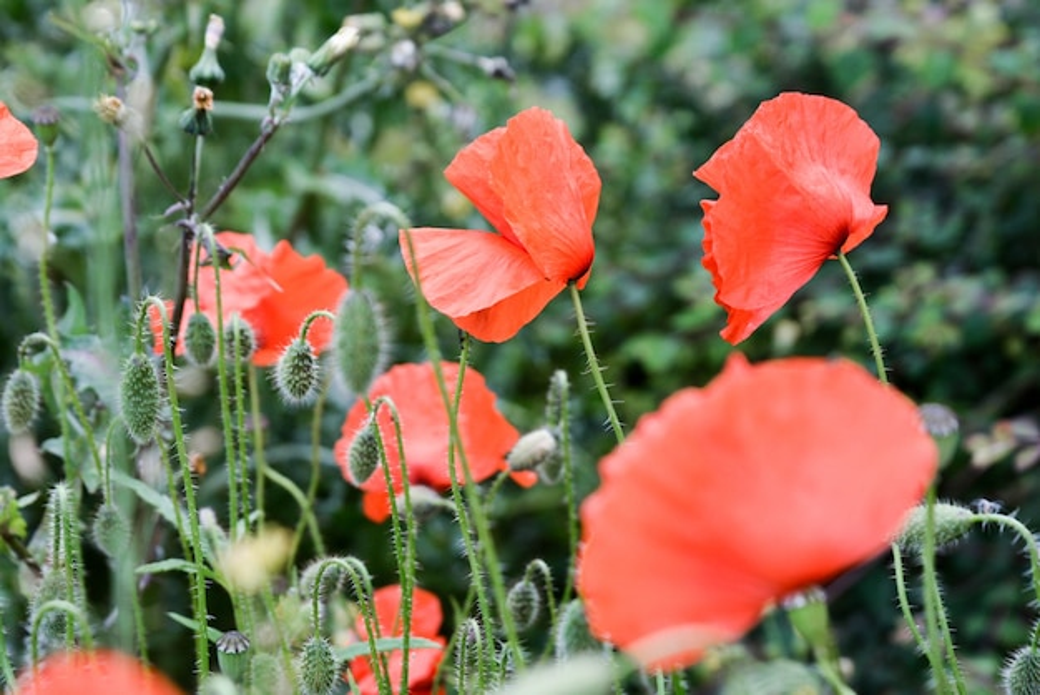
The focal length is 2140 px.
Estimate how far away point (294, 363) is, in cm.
47.4
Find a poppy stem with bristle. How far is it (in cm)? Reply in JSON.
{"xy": [595, 364], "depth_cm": 42.9}
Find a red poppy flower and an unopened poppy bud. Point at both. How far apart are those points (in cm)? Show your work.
Red poppy flower: pixel (745, 501), depth ≈ 33.3 cm
Unopened poppy bud: pixel (359, 341), depth ≈ 42.4 cm
Difference in the image plane ≈ 7.1 cm
Depth difference = 42.4 − 33.3 = 9.1 cm
Total distance = √(difference in the image plane² + depth difference²) = √(7.1² + 9.1²) = 11.5 cm
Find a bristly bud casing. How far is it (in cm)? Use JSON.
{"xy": [140, 398], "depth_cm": 46.3}
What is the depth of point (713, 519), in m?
0.334
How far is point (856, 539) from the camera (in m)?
0.333
